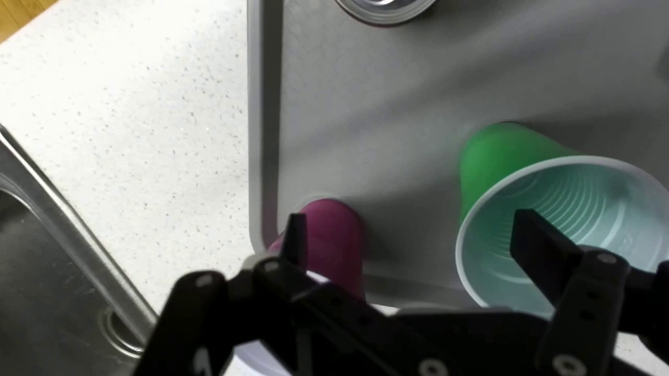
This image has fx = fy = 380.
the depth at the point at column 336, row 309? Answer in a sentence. Measured from the camera, the point at column 336, row 309 is 9.0 centimetres away.
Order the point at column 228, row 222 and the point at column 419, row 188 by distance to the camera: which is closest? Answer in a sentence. Of the point at column 228, row 222 and the point at column 419, row 188, the one in front from the camera's view is the point at column 419, row 188.
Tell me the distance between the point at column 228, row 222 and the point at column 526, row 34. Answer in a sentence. The vector from the point at column 228, row 222 to the point at column 526, row 34 has a length of 26.9 centimetres.
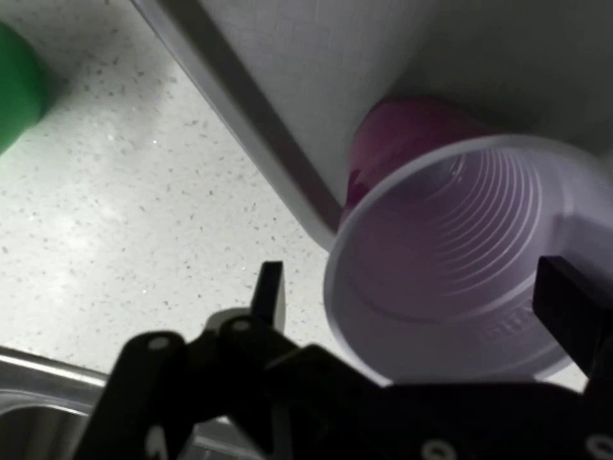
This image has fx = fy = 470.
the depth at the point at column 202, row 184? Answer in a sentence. Measured from the camera, the point at column 202, row 184 is 24.7 centimetres away.
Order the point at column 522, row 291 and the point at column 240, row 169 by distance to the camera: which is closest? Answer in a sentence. Of the point at column 522, row 291 and the point at column 240, row 169, the one in front from the camera's view is the point at column 522, row 291.
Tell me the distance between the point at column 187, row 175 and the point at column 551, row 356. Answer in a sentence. The vector from the point at column 187, row 175 to the point at column 551, row 356 has a length of 18.4 centimetres.
